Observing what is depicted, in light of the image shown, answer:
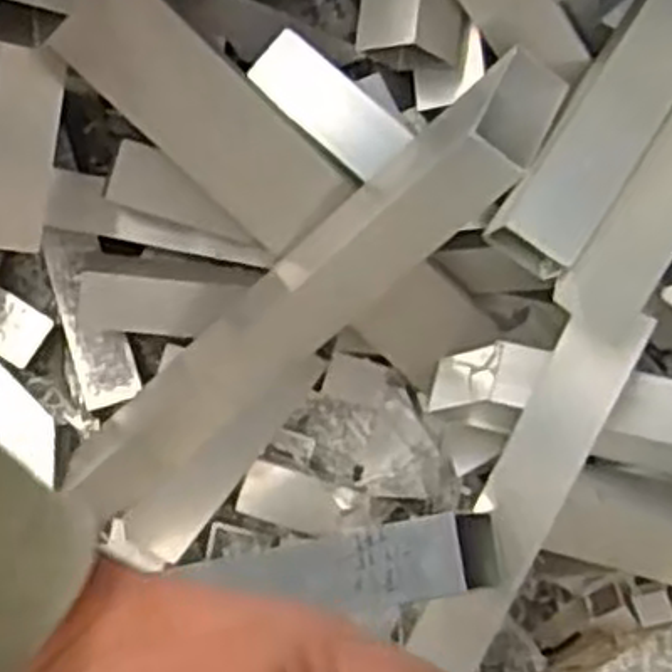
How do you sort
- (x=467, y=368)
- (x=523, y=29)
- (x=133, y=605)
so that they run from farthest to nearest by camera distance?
1. (x=467, y=368)
2. (x=523, y=29)
3. (x=133, y=605)

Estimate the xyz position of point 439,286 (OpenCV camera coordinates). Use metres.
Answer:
(0.082, -0.040, 0.887)

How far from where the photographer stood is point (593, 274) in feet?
2.283

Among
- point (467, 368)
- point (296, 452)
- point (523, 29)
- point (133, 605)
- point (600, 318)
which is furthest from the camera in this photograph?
point (296, 452)

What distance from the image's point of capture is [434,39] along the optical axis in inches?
29.31

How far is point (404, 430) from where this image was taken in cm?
97.1

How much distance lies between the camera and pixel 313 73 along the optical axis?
32.34 inches

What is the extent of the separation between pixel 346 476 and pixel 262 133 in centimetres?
32.6

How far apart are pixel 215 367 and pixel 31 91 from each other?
9.97 inches

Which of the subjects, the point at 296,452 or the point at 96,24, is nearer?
the point at 96,24

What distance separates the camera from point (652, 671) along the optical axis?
82.9 centimetres

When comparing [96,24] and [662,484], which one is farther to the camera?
[662,484]

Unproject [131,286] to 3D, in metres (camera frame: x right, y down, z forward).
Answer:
(-0.170, -0.041, 0.912)

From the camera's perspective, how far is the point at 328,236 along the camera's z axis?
802mm

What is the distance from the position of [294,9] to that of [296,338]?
12.28 inches

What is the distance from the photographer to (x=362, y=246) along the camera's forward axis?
78.0 centimetres

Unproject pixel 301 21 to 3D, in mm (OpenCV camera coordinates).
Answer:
(-30, -278, 962)

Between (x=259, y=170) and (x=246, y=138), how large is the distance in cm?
2.8

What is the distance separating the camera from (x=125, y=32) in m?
0.738

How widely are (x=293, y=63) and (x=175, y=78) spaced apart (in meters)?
0.095

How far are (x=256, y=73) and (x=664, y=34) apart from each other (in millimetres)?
286

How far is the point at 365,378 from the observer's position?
972 mm

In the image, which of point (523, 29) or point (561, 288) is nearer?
point (561, 288)
